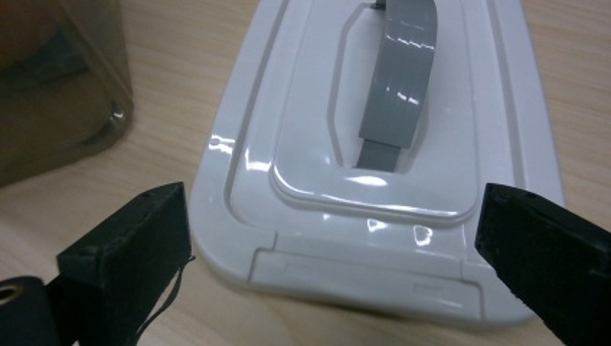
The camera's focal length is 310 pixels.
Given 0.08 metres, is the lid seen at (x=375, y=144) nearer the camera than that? nope
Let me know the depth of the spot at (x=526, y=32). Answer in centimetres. 19.7 centimetres
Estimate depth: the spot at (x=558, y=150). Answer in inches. 6.4 inches
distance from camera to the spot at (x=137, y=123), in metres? 0.184 metres
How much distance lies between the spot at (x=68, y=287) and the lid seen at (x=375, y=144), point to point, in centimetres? 12.7 centimetres
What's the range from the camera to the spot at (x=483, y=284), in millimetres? 124 millimetres
